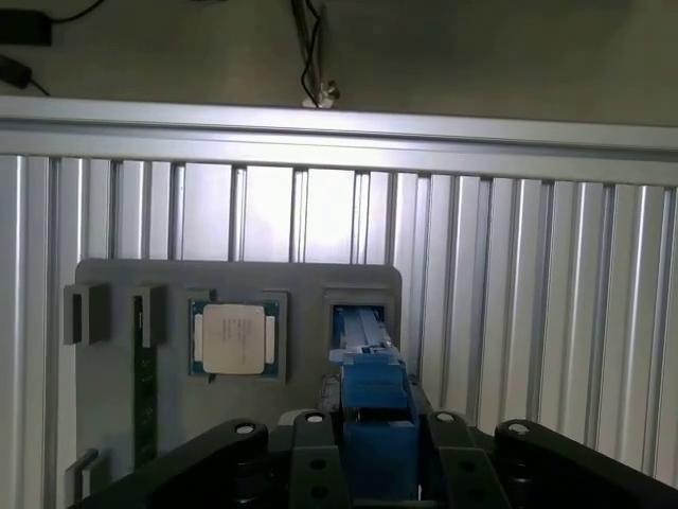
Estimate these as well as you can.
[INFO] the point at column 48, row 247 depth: 26.5 centimetres
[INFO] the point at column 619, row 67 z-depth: 108.1 centimetres
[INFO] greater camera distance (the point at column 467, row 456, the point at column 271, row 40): the point at column 271, row 40
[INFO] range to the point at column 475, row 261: 26.9 centimetres
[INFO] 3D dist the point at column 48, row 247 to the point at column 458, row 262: 26.4 centimetres
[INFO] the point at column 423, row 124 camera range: 26.4 centimetres
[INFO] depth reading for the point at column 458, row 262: 26.9 centimetres
